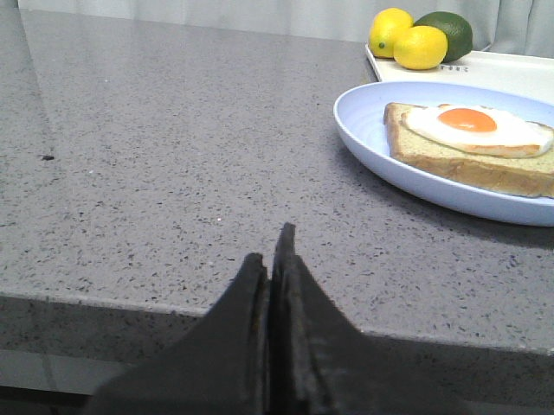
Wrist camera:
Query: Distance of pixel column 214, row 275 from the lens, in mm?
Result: 205 mm
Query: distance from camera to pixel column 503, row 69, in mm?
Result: 627 mm
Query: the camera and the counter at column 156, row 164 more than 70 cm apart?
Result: no
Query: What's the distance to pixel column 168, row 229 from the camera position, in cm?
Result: 23.4 cm
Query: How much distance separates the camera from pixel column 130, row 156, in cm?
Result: 30.5 cm
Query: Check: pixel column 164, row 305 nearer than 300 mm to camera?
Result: yes
